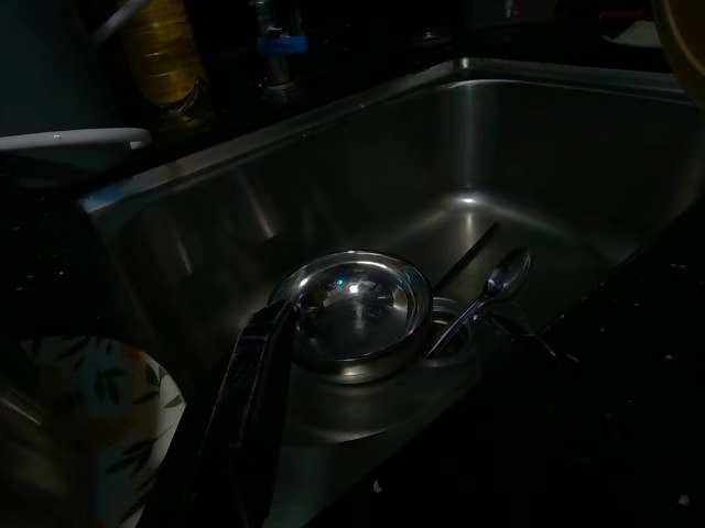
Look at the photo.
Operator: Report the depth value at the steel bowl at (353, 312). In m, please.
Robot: The depth is 0.49 m.
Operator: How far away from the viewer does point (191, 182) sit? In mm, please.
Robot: Roughly 449 mm from the viewpoint.
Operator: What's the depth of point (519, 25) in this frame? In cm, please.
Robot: It's about 66 cm away.
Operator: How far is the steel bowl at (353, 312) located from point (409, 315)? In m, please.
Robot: That's roughly 0.06 m.
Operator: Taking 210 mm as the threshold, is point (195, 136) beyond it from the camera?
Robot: Yep.
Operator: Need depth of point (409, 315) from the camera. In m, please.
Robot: I'd estimate 0.47 m.
